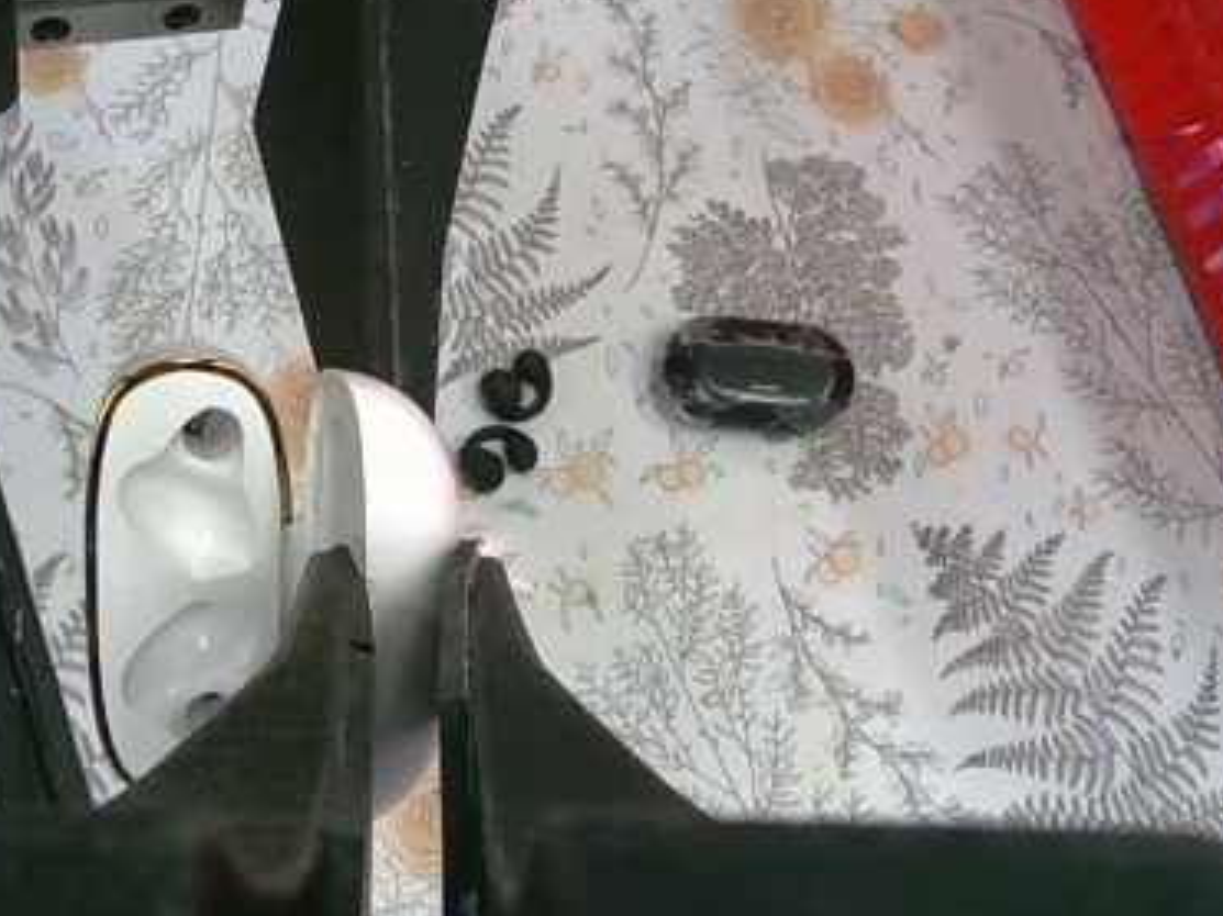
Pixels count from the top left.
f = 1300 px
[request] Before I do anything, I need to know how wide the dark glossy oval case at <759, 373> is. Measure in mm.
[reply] Somewhere near 38 millimetres.
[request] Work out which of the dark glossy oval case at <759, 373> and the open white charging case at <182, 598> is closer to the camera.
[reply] The open white charging case is closer.
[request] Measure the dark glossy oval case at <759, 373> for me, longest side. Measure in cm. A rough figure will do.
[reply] 7 centimetres, roughly.
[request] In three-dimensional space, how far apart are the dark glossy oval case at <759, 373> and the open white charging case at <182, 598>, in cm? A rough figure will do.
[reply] The distance is about 33 centimetres.
